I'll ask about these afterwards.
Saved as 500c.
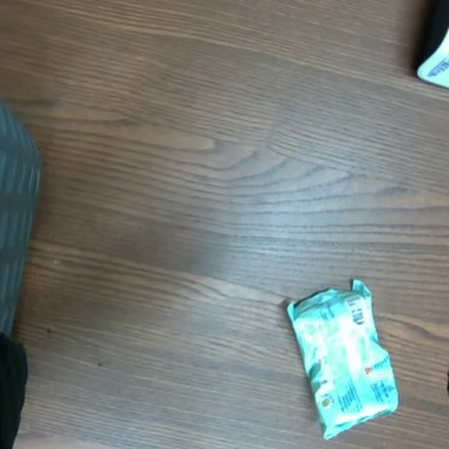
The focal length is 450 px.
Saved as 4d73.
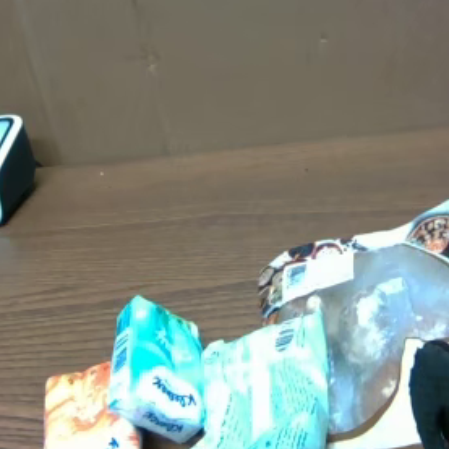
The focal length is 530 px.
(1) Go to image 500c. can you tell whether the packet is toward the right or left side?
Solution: right
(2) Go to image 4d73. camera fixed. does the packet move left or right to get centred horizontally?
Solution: right
